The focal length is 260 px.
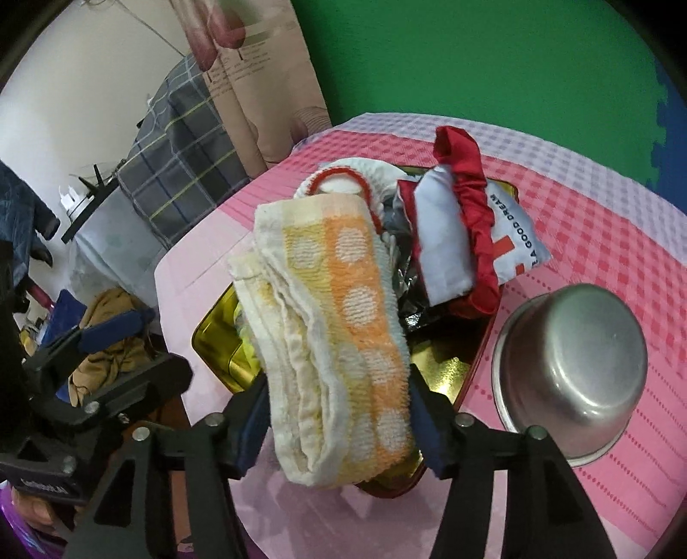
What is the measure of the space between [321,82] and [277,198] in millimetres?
478

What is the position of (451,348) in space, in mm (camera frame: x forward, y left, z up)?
(163, -75, -34)

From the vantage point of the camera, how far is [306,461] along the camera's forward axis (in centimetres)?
8.4

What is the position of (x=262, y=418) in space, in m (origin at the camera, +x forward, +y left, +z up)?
(0.088, 0.028, -0.045)

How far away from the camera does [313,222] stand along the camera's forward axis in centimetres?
11.2

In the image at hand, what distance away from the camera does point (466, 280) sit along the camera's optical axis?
0.373ft

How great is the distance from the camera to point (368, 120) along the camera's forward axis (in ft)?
1.587

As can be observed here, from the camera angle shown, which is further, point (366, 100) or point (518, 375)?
point (366, 100)

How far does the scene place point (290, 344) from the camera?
0.095m

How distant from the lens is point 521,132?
11.74 inches

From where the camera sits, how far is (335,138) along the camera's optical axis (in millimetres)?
461

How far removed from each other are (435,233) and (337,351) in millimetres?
70

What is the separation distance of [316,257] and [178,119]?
0.872 metres

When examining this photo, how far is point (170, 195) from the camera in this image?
684mm

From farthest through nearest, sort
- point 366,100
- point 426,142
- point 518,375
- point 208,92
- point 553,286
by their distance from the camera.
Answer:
point 208,92
point 366,100
point 426,142
point 553,286
point 518,375

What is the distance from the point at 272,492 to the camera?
138 millimetres

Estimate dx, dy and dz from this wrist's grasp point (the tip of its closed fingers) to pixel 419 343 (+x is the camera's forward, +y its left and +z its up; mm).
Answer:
(43, -54, 4)

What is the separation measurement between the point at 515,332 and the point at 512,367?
0.086ft

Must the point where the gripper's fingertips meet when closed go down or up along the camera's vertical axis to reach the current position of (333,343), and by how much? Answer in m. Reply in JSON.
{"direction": "up", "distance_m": 0.019}

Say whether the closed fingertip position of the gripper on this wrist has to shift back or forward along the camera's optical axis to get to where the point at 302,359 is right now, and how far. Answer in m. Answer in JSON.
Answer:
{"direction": "back", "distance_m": 0.036}

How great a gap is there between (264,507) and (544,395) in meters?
0.185

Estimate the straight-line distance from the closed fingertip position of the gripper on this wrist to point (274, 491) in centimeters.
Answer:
10.4

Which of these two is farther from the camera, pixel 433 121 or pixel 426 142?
pixel 433 121

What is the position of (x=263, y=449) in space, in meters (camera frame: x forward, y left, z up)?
(0.159, 0.052, -0.108)

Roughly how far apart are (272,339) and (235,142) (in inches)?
25.38

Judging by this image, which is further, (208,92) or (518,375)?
(208,92)

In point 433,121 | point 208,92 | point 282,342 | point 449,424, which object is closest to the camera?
point 449,424
